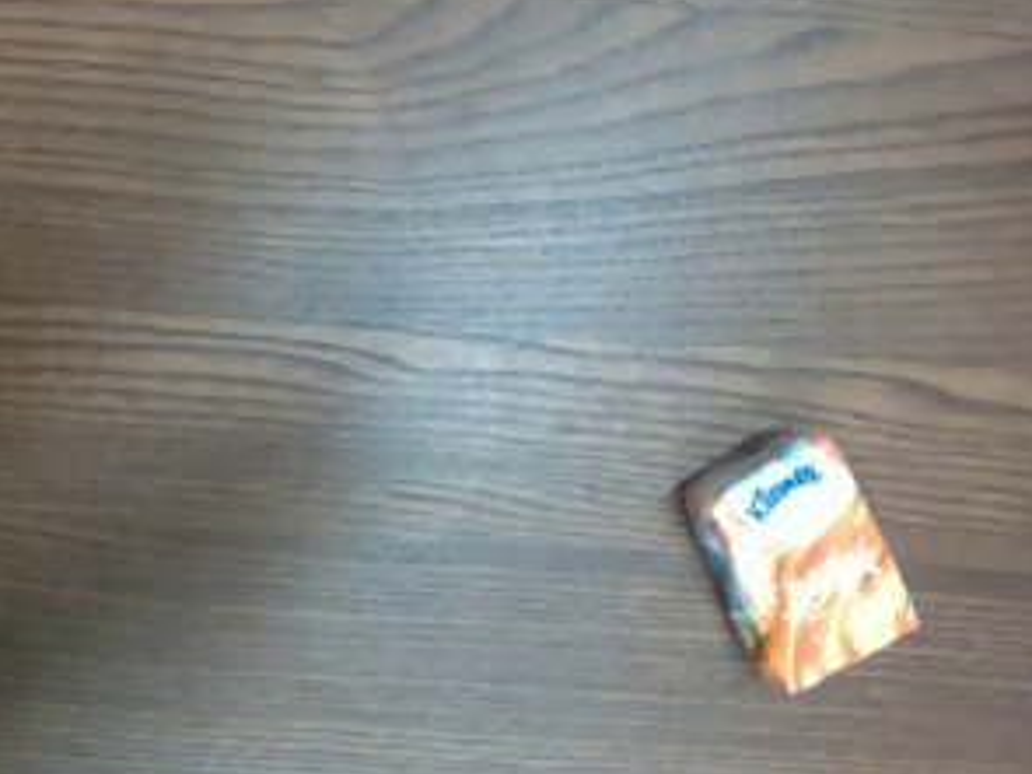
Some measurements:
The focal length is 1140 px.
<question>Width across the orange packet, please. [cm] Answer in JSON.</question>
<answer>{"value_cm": 5.4}</answer>
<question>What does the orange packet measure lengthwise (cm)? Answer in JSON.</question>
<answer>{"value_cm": 7.8}</answer>
